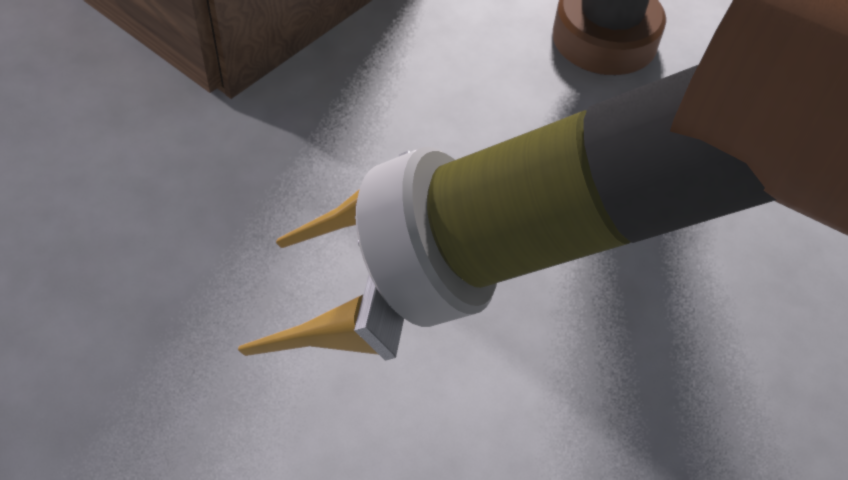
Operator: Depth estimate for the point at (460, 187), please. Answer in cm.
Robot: 33.1 centimetres
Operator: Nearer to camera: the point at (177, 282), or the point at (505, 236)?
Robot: The point at (505, 236)
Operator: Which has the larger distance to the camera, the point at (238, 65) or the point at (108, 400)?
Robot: The point at (238, 65)
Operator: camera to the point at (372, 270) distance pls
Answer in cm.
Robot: 33.9 centimetres
